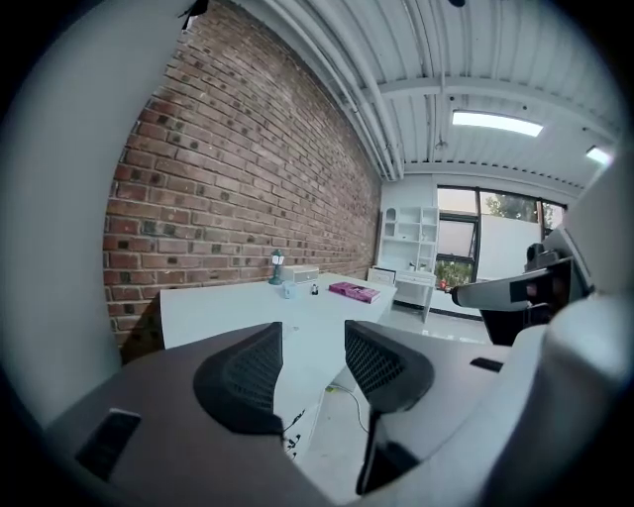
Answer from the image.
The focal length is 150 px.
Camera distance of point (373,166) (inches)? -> 92.1 in
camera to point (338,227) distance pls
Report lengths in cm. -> 147.4 cm
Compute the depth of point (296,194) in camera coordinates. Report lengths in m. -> 0.946 m
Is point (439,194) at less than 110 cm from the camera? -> Nope
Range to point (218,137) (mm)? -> 491 mm
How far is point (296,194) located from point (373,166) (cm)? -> 213.4 cm
